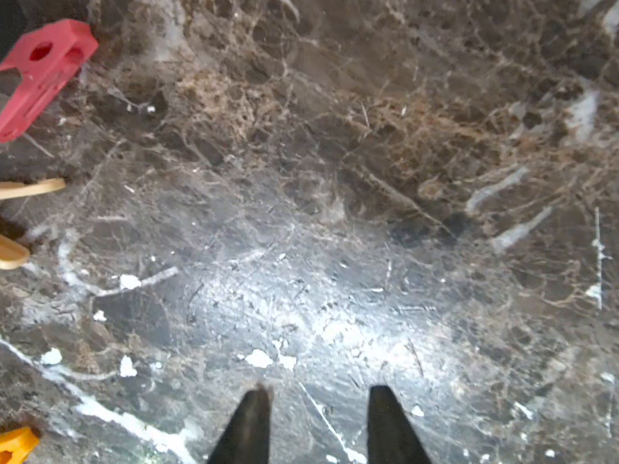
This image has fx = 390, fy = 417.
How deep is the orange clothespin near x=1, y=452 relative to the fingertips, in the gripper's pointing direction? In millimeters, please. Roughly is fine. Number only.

55

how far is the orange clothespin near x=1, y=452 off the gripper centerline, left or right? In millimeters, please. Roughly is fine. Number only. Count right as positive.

-158

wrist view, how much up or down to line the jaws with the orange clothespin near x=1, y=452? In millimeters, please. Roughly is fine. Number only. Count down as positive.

108

